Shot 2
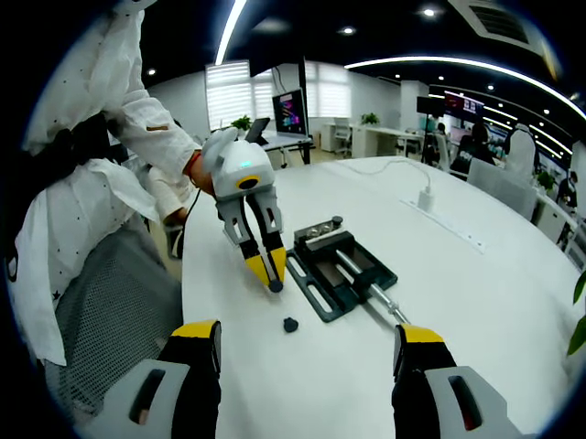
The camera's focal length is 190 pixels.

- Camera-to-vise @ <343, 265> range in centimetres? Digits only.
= 26.9
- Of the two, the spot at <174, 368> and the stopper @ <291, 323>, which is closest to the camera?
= spot at <174, 368>
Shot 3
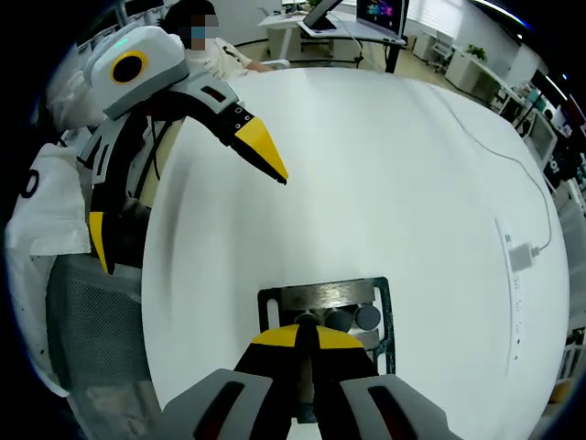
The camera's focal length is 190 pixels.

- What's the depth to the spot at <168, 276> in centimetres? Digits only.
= 20.1
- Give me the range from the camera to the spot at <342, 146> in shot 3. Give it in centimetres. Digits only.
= 25.5
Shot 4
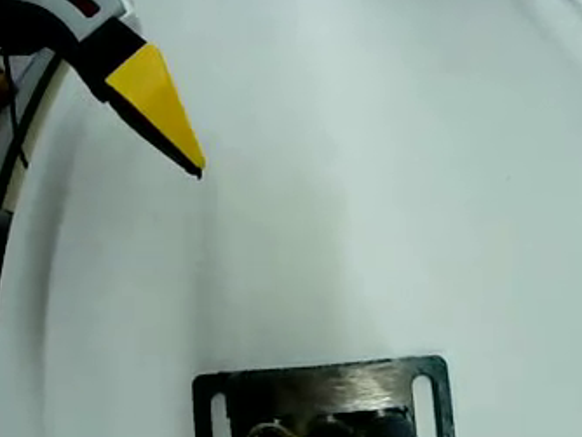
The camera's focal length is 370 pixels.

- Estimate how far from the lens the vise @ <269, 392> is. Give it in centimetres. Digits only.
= 13.9
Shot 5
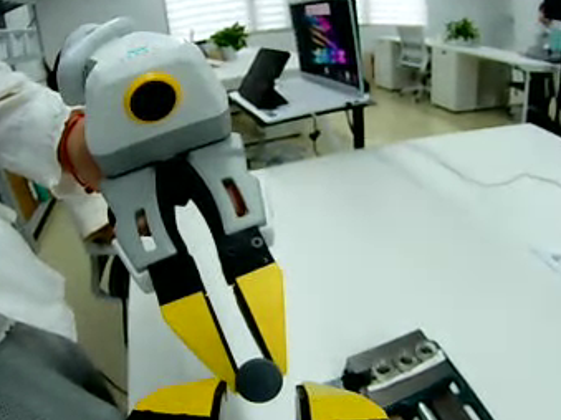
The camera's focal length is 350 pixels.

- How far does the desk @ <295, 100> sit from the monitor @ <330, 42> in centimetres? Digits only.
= 17.6
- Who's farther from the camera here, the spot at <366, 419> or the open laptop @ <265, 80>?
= open laptop @ <265, 80>
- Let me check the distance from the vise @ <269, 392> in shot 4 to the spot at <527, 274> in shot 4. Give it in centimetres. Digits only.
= 16.7
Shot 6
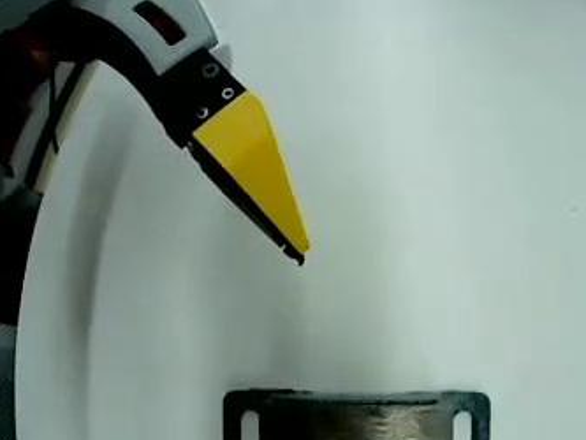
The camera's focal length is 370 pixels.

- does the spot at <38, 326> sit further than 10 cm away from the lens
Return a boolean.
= True
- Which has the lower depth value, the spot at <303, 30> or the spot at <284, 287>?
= spot at <284, 287>
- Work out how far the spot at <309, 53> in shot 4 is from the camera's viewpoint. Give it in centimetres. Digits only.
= 29.1
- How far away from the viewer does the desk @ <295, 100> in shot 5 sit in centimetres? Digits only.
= 81.8
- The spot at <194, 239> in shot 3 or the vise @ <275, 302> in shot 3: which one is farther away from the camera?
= spot at <194, 239> in shot 3
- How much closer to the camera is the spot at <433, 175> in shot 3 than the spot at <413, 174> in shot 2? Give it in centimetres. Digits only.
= 47.9
